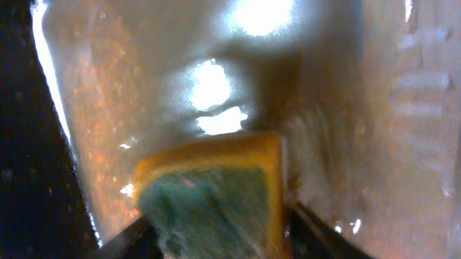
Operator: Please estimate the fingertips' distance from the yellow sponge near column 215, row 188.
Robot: approx 28mm
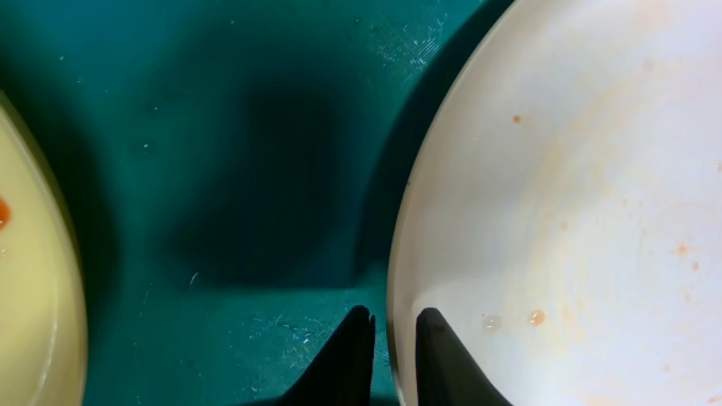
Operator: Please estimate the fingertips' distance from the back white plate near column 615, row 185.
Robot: approx 76mm
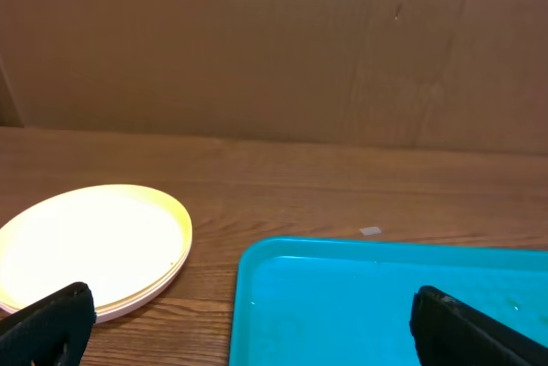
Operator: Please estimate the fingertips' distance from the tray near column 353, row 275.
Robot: approx 261mm
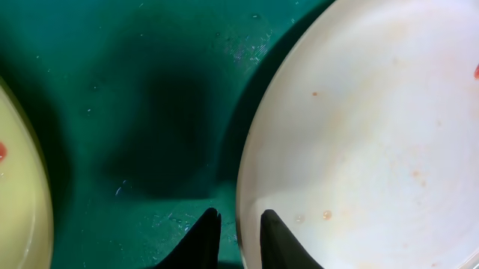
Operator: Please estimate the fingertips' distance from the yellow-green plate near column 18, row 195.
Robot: approx 84mm
